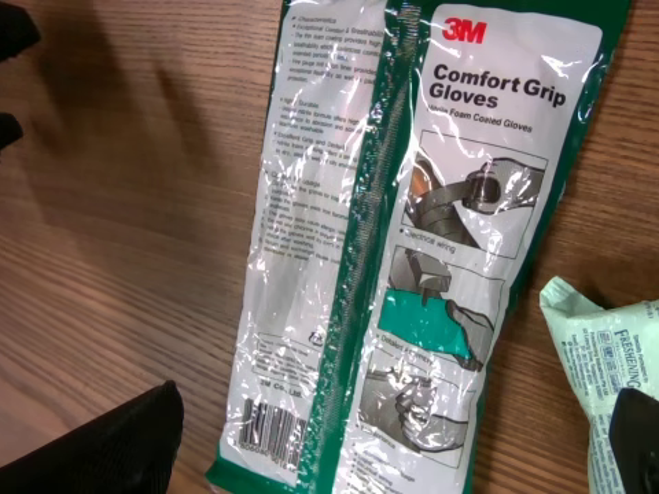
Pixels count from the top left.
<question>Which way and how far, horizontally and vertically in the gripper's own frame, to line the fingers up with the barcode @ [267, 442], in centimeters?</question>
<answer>6.8 centimeters left; 11.8 centimeters down</answer>
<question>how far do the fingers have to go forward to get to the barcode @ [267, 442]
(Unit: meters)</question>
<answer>0.095 meters</answer>
